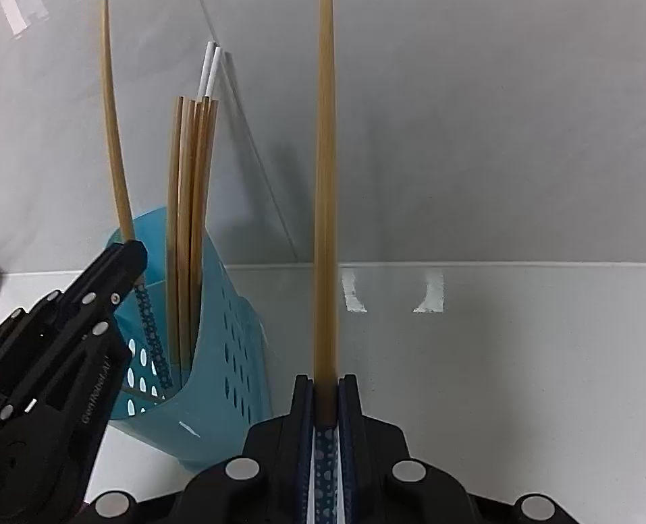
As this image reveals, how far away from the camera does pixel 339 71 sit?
238mm

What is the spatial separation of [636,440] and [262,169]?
0.35m

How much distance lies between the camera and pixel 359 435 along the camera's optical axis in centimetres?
8.7

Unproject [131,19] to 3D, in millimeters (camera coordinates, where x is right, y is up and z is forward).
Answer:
(-125, 162, 219)

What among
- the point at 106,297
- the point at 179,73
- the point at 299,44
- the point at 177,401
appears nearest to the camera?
the point at 106,297

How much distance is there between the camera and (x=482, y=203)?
0.972 ft

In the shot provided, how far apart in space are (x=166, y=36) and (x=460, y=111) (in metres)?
0.20

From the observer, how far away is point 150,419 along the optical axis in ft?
0.59

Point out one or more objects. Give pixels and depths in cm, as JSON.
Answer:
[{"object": "white worktop", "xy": [555, 388], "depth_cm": 26.1}, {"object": "blue holder", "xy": [211, 334], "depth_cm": 21.9}]

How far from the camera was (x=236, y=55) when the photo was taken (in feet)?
0.78

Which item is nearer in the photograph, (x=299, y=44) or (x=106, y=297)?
(x=106, y=297)

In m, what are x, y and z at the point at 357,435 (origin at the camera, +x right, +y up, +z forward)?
(0.008, -0.039, 0.087)

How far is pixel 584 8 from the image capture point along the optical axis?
0.17 meters

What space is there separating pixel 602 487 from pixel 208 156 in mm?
328

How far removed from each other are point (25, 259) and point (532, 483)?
24.55 inches

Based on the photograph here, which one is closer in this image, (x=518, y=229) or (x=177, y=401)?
(x=177, y=401)

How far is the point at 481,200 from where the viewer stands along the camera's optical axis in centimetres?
29.4

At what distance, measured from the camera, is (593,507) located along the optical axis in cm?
19.8
